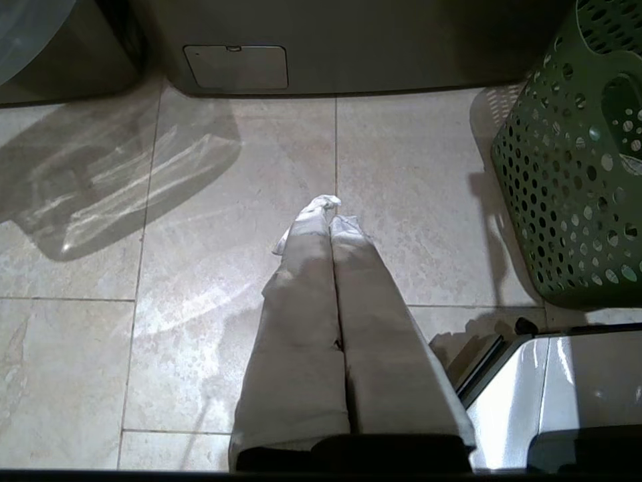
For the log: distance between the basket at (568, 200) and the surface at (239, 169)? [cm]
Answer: 50.6 cm
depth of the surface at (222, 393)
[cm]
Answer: 67.7 cm
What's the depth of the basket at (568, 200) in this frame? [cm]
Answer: 57.0 cm
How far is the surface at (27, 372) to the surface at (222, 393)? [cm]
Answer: 32.7 cm
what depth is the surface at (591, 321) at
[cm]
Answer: 72.2 cm
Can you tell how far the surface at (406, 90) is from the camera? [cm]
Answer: 80.1 cm
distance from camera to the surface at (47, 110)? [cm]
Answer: 79.5 cm
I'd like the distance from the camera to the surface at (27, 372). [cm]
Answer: 67.5 cm
